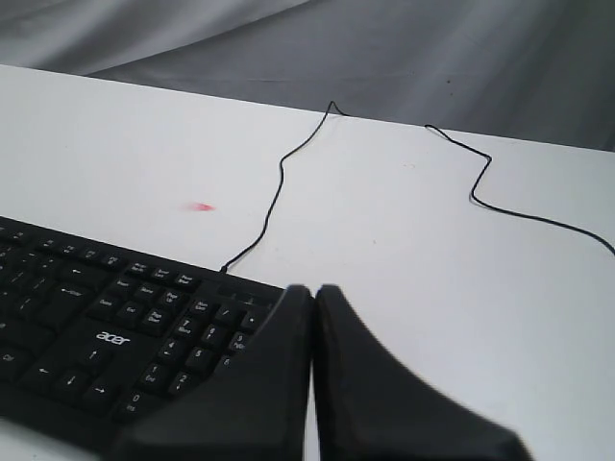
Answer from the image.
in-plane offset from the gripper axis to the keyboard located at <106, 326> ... 0.13 m to the left, then 0.10 m down.
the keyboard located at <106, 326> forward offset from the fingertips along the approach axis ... 0.16 m.
